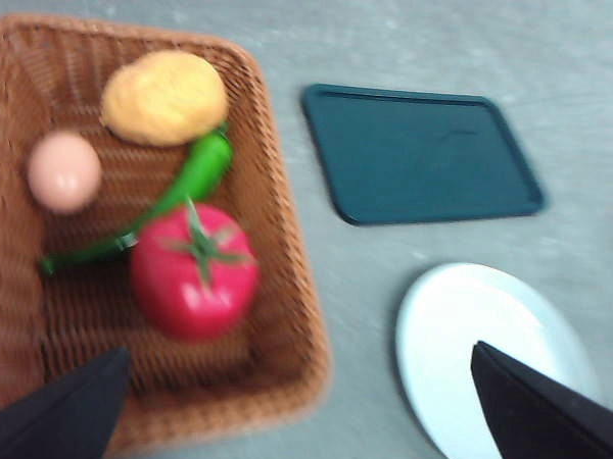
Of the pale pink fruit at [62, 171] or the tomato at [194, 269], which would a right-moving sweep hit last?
The tomato
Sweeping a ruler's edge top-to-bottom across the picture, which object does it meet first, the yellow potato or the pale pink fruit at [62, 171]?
The yellow potato
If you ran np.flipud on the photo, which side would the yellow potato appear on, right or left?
Left
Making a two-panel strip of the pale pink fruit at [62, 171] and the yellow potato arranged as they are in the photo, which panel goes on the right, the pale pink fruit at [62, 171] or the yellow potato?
The yellow potato
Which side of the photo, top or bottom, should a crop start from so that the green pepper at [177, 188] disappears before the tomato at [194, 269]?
Top
